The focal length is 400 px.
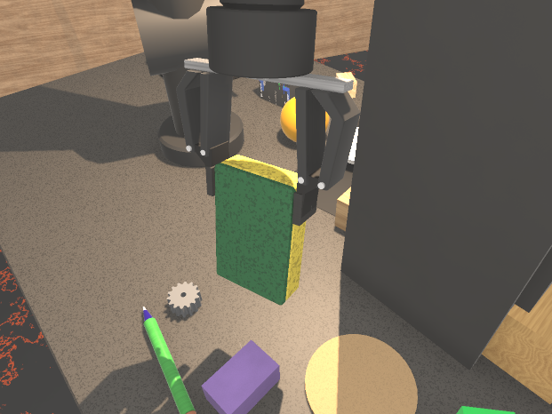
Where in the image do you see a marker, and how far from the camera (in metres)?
(172, 375), 0.380 metres

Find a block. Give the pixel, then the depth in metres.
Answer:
[241, 383], 0.356 metres

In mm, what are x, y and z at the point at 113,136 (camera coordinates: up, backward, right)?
(125, -718, -290)

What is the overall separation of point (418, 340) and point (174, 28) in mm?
466

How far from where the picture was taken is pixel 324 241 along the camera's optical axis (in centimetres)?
51.7

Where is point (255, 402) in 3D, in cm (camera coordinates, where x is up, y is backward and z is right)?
(-17.9, -36.7, -1.9)

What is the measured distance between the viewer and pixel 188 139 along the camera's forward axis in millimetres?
314

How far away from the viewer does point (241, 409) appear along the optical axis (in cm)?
34.9

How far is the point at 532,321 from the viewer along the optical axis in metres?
0.409

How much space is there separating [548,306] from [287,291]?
0.955 feet

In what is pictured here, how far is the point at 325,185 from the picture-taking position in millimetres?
262

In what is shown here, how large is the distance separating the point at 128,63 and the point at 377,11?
81.4 centimetres

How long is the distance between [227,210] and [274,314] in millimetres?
170

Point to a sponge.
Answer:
(258, 227)

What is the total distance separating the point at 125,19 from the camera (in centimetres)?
256.4

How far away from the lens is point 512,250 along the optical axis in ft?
0.948

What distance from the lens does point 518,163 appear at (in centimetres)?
25.6

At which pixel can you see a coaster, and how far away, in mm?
(361, 390), 373 mm
